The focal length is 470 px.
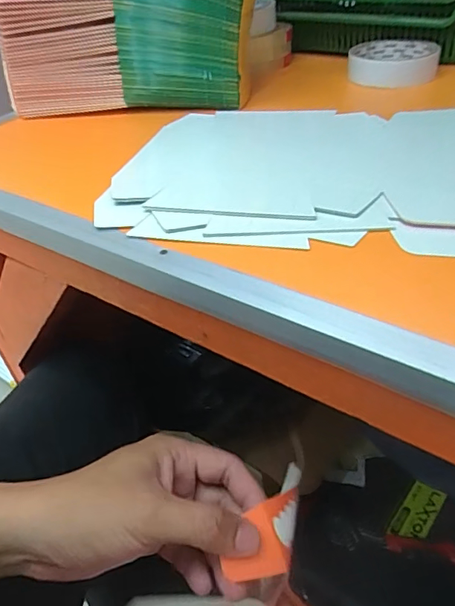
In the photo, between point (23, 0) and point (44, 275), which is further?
point (23, 0)

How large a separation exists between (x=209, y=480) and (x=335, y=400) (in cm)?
9.7

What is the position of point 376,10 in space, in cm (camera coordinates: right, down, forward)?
(16.2, -31.8, 51.5)

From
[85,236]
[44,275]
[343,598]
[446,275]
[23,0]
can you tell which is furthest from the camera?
[343,598]

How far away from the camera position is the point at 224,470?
27.7 centimetres

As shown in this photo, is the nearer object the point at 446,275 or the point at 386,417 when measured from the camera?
the point at 386,417

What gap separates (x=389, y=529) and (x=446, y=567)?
0.08 meters

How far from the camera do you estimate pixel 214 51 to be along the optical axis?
16.29 inches

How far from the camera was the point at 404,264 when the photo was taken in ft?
0.83

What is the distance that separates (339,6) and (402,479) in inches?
26.41

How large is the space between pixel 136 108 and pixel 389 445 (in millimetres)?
635

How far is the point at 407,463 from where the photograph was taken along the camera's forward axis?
0.76m

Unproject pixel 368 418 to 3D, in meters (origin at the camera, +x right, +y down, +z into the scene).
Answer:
(0.067, 0.055, 0.224)

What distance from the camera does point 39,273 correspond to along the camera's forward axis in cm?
35.1

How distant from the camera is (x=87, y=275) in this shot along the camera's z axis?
1.000 ft

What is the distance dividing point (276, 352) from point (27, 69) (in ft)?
1.27

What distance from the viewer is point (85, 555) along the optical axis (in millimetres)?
231

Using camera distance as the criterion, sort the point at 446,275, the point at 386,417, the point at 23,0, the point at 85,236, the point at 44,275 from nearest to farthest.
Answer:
the point at 386,417 → the point at 446,275 → the point at 85,236 → the point at 44,275 → the point at 23,0

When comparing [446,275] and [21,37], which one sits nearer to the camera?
[446,275]

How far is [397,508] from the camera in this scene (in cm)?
71.2

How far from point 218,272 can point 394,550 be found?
59.9cm

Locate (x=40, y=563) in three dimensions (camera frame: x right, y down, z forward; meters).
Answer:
(-0.097, 0.135, 0.245)

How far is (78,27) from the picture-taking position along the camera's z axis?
42.2 centimetres
